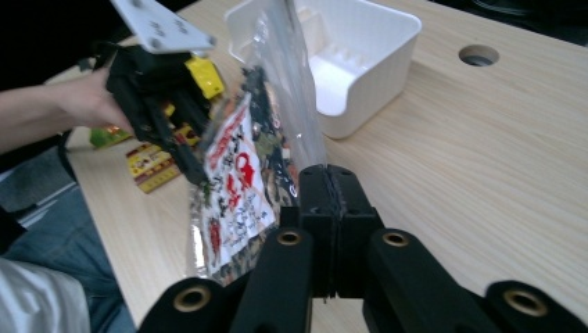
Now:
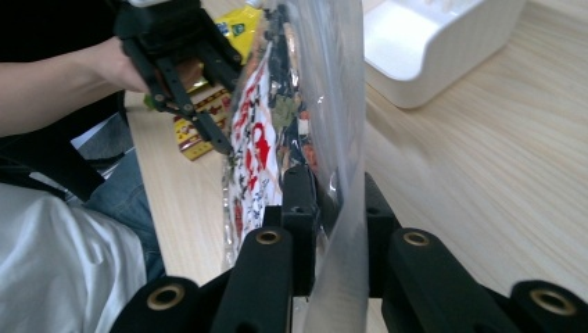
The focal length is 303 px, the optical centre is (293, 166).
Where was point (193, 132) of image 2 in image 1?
[148, 166]
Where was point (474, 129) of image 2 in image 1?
[388, 152]
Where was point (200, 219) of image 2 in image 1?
[159, 247]
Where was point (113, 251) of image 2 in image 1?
[49, 298]
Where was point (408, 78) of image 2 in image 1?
[336, 114]
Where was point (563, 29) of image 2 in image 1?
[437, 81]
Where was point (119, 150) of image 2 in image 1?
[30, 201]
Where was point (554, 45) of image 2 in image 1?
[432, 91]
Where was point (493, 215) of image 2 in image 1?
[407, 213]
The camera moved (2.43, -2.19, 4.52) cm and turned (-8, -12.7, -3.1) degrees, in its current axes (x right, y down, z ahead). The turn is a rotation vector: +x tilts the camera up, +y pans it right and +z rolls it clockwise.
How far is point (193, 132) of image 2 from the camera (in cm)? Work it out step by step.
In image 1: (148, 166)
Lens distortion: small
With the camera's turn undone = (148, 166) rotated by (8, 12.7, 3.1) degrees = (224, 119)
Disparity in x = 224 - 193 = 31 px
Pixels from centre = 224 - 293 = -69 px
Depth = (focal length * move right - pixels from centre * move ahead) / disparity = (303 * 2.43 - (-69) * 4.52) / 31 = (736.29 - (-311.88)) / 31 = 1048.17 / 31 = 33.8 cm
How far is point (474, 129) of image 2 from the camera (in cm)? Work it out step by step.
In image 1: (388, 152)
Lens distortion: small
With the camera's turn undone = (388, 152) rotated by (8, 12.7, 3.1) degrees = (473, 113)
Disparity in y = 113 - 129 = -16 px
Pixels from centre = 113 - 166 = -53 px
Depth = (focal length * move down - pixels from centre * move ahead) / disparity = (303 * (-2.19) - (-53) * 4.52) / (-16) = (-663.57 - (-239.56)) / (-16) = -424.01 / (-16) = 26.5 cm
